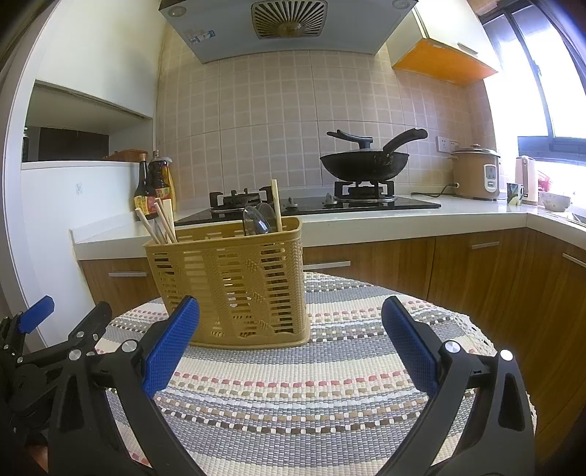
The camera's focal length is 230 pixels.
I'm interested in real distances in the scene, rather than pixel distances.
**Question:** Please give distance of the spot at [422, 340] from the spot at [218, 410]. Roughly is fine. Answer in a sentence.
**Answer:** As the crow flies, the spot at [422, 340] to the spot at [218, 410] is 20 cm.

**Question:** How much distance separates the camera from the spot at [422, 131]? Roughly is fine. Answer in a sentence.
**Answer:** Along the camera's viewing axis, the spot at [422, 131] is 38 cm out.

**Question:** Please report the distance between the lens and the spot at [422, 340]. Roughly is fine. Answer in a sentence.
**Answer:** The distance between the lens and the spot at [422, 340] is 7 cm.

**Question:** Find the distance between the spot at [337, 80] and the spot at [405, 316]. Roughly is fine. Answer in a sentence.
**Answer:** A straight line from the spot at [337, 80] to the spot at [405, 316] would be 113 cm long.

**Question:** How far into the scene is the spot at [315, 162], counting from the camera? Roughly is fine. Answer in a sentence.
**Answer:** Along the camera's viewing axis, the spot at [315, 162] is 97 cm out.

**Question:** Farther one, the spot at [183, 294] or the spot at [337, 80]? Answer in a sentence.
**Answer:** Comparing the spot at [183, 294] with the spot at [337, 80], the object at greater depth is the spot at [337, 80].

